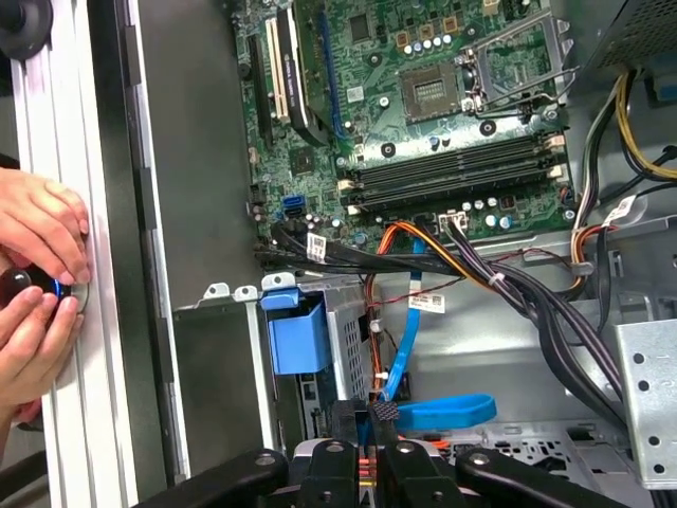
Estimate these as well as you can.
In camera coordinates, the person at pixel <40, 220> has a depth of 40.3 centimeters.
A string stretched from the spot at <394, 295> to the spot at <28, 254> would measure 34.5 centimeters.
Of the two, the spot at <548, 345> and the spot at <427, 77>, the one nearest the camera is the spot at <548, 345>.
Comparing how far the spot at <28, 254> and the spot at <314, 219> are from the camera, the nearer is the spot at <314, 219>.
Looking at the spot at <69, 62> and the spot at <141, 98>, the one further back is the spot at <69, 62>.
